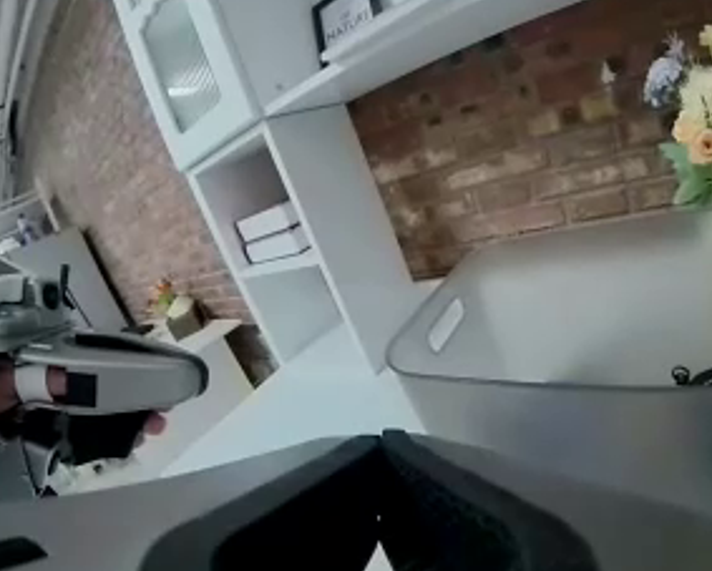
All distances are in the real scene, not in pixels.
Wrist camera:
How distant is the point at [194, 28] from the point at [288, 328]? Roughly is fine. Spell it out.
Answer:
sixty-seven centimetres
How distant is the point at [288, 499] from the point at [584, 401]? Roughly is fine. Spell it out.
Answer:
eighteen centimetres
How distant is the point at [645, 262] from the point at [451, 172]? Roughly is fine. Spell it out.
Answer:
forty-eight centimetres
What distance is the point at [584, 401] from the camera at? Roughly is fine. Spell it out.
Answer:
nineteen centimetres
What distance is the point at [288, 328] from the camera at? Roughly is fine. Spell it out.
Answer:
ninety-two centimetres
Given the point at [288, 499] and the point at [194, 28], return the one farther from the camera.
Answer:
the point at [194, 28]
